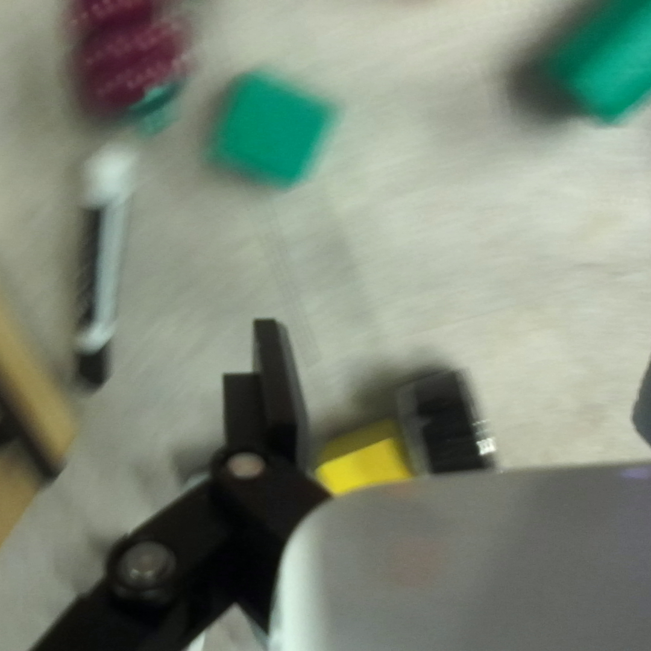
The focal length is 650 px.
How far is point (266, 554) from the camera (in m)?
0.11
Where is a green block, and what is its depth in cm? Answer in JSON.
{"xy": [647, 39], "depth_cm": 21.9}
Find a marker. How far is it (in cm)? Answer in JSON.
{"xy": [108, 172], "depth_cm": 29.3}
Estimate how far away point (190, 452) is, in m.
0.37
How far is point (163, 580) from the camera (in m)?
0.10
